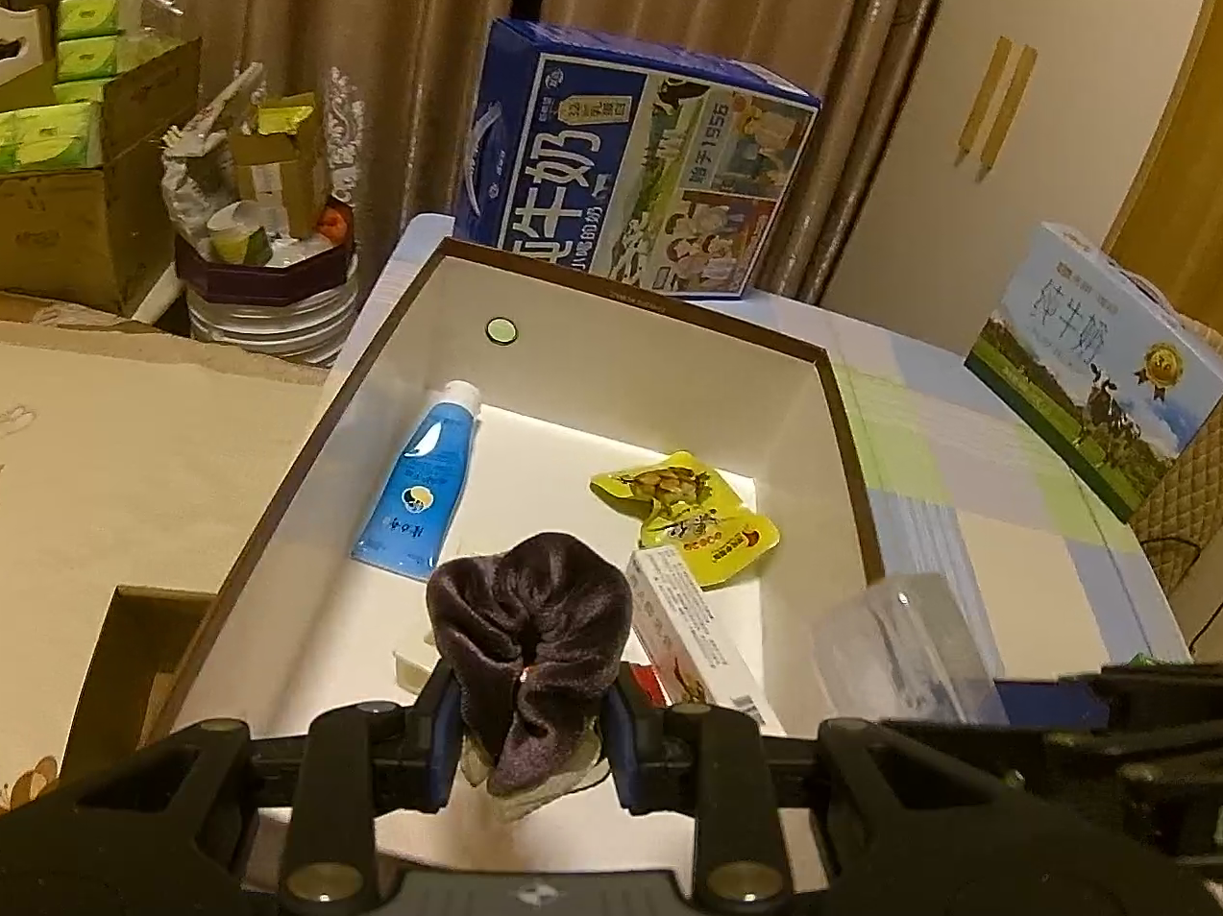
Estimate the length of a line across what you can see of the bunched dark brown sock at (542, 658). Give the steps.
Actual size ≈ 3.2 cm
Opposite edges: (460, 684), (629, 632)
Size in pixels = √((629 − 460)² + (684 − 632)²) = 177 px
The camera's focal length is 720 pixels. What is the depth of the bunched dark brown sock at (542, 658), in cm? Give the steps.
Distance = focal length × actual size / size in pixels = 720 × 3.2 / 177 = 13.0 cm
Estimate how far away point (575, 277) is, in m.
0.406
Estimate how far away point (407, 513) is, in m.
0.393
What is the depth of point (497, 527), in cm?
41.0
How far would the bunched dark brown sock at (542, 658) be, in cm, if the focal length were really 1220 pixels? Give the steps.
Distance = focal length × actual size / size in pixels = 1220 × 3.2 / 177 = 22.1 cm
